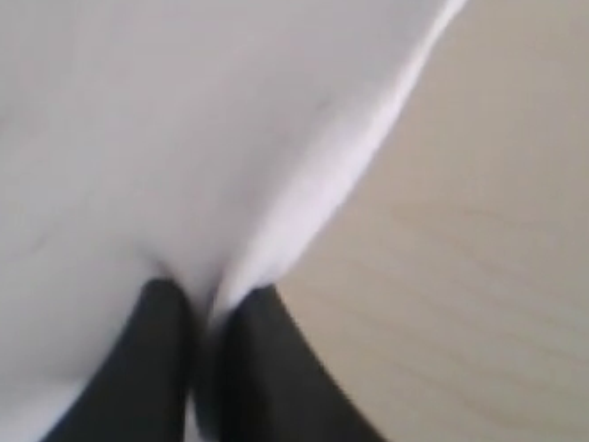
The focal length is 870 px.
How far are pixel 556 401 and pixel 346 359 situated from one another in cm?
5.2

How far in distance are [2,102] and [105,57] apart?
3.4cm

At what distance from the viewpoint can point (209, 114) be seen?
234 millimetres

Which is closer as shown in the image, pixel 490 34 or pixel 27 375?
pixel 490 34

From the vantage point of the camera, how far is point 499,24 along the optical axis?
0.217 m

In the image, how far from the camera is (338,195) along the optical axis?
233 millimetres

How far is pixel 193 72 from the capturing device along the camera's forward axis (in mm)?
232

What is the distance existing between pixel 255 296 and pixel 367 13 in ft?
0.421

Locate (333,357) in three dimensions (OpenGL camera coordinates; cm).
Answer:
(1.0, -3.6, -24.3)

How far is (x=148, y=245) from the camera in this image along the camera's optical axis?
244 mm

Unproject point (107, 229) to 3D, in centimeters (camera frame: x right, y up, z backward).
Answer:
(-5.2, -0.2, -24.5)

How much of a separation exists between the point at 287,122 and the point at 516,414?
94mm

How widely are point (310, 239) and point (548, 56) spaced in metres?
0.076

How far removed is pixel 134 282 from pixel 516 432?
4.21 inches

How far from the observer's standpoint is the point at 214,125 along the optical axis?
0.234 metres

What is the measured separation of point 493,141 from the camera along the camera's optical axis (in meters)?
0.224

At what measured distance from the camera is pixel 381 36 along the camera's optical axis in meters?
0.222

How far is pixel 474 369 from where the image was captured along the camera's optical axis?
0.237 meters

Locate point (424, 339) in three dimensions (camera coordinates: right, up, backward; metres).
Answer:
(0.033, -0.030, -0.238)
